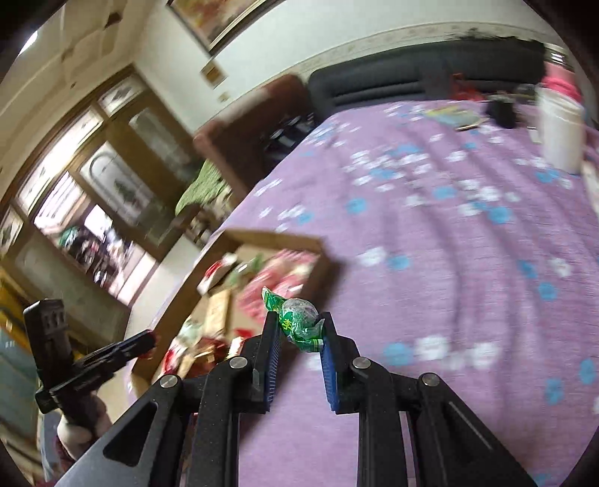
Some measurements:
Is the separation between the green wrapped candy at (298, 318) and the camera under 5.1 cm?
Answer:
No.
